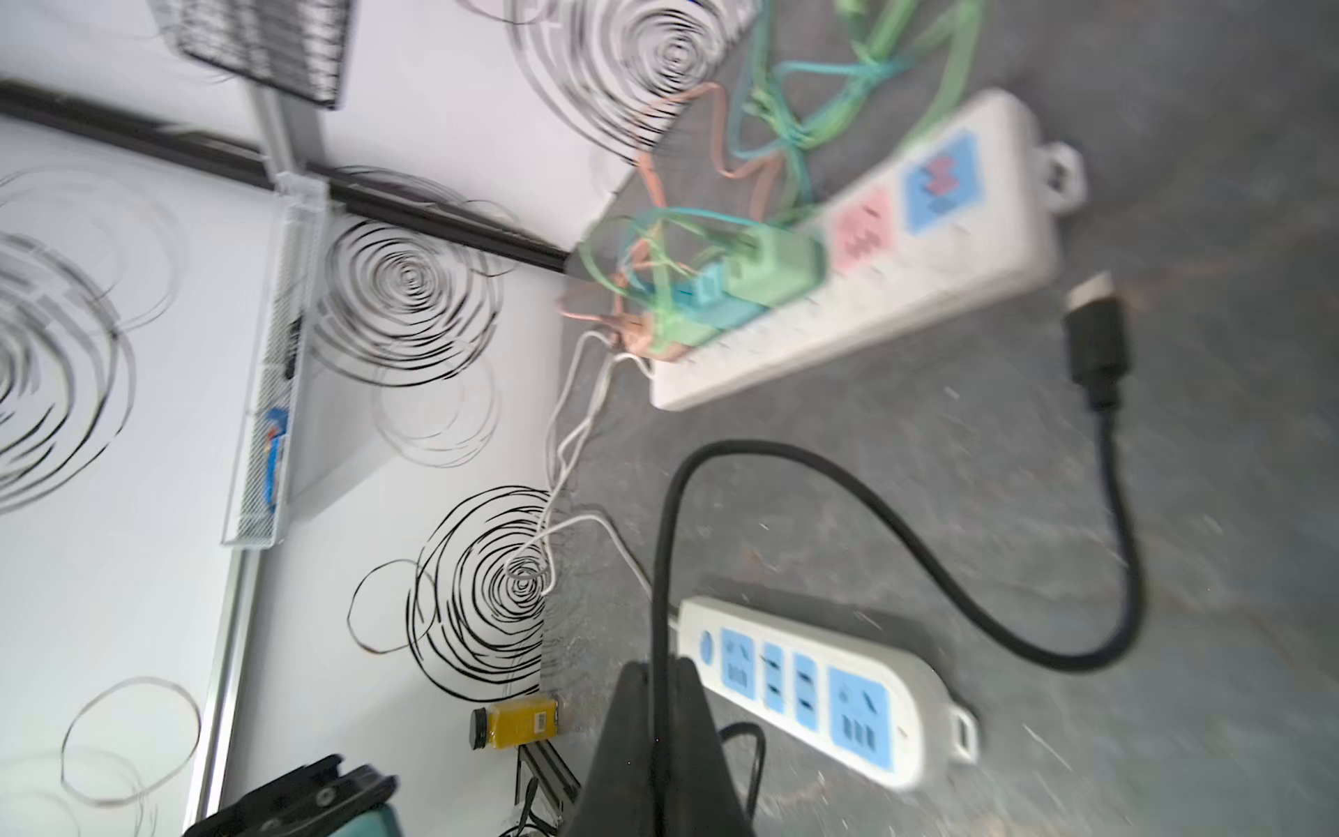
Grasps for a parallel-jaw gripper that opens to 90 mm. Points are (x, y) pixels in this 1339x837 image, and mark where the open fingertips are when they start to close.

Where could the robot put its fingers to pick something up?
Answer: [[789, 745], [796, 588]]

